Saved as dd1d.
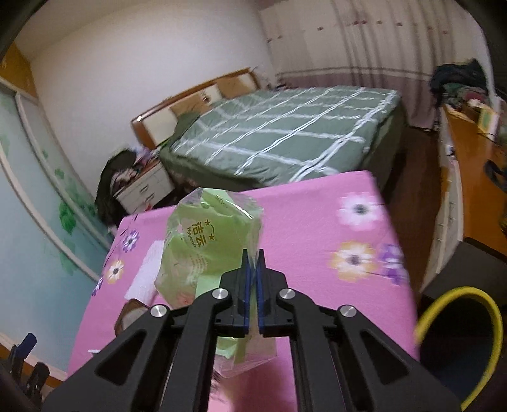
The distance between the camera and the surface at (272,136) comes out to 108.7 centimeters.
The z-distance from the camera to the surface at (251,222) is 12.6 centimeters.
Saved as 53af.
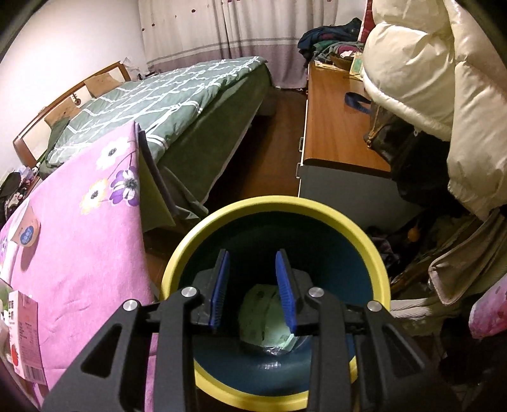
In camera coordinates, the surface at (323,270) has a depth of 25.4 centimeters.
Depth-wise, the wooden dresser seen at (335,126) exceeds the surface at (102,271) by 42.4 centimeters.
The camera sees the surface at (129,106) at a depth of 109.8 centimeters.
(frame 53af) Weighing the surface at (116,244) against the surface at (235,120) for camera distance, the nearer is the surface at (116,244).
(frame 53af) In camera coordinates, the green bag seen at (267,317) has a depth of 33.5 centimeters.
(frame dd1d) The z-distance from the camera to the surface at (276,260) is 27.2 centimeters.
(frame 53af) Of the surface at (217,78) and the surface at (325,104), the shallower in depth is the surface at (325,104).
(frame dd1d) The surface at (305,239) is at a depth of 27.9 centimeters.
